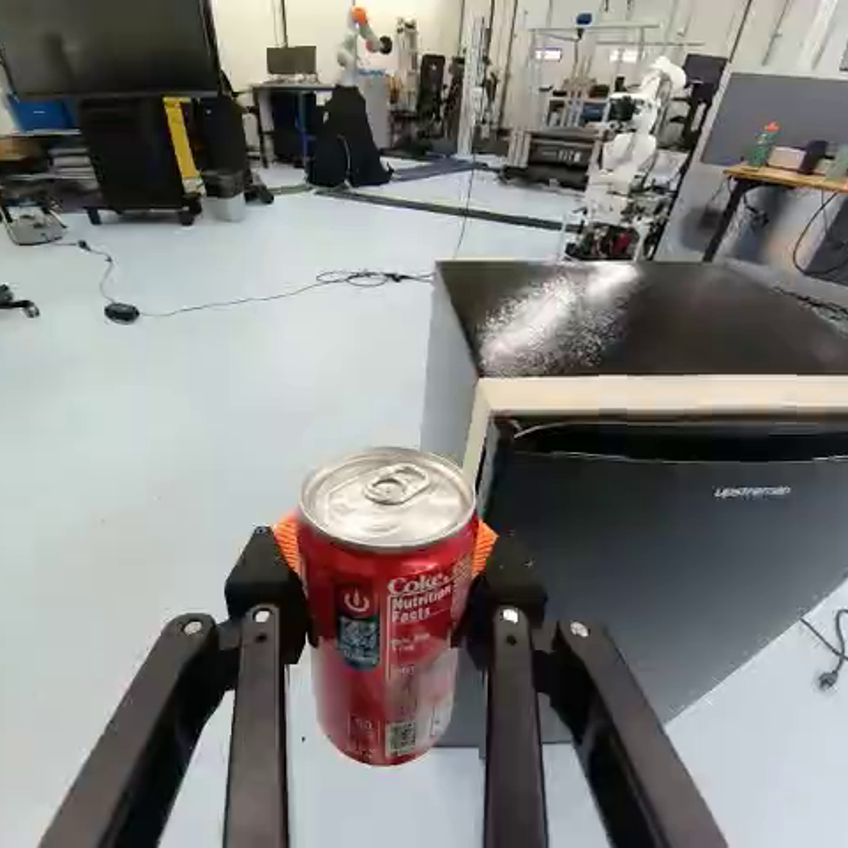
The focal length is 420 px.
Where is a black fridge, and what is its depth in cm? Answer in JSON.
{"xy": [696, 451], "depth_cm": 36.3}
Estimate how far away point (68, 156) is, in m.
4.10
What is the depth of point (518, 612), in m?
0.13
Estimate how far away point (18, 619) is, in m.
0.97
